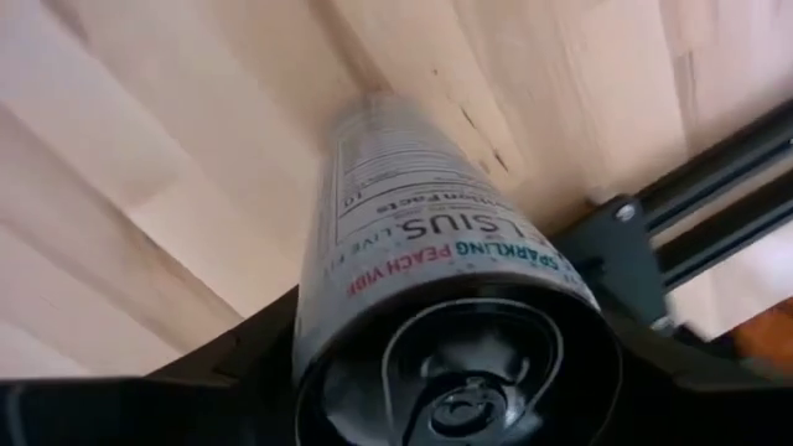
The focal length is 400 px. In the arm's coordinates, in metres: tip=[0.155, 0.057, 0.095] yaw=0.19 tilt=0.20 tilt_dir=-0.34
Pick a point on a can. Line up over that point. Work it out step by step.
Can: pixel (439, 283)
Spot straight below the gripper: (432, 292)
Error right in the image ~ -0.010 m
Error up in the image ~ 0.031 m
Image right, in the arm's axes = (cos(yaw), sin(yaw)) = (cos(0.19), sin(0.19)) = (0.982, 0.189)
Image up, in the arm's axes = (-sin(yaw), cos(yaw)) = (-0.189, 0.982)
Move = error right * image right + error up * image up = -0.010 * (0.982, 0.189) + 0.031 * (-0.189, 0.982) = (-0.016, 0.029) m
Target = tip + move = (0.155, 0.057) + (-0.016, 0.029) = (0.139, 0.086) m
Distance to move = sqrt((-0.016)**2 + 0.029**2) = 0.033 m
Lined up before moving (within 0.02 m)? 0.033 >= 0.02, so no
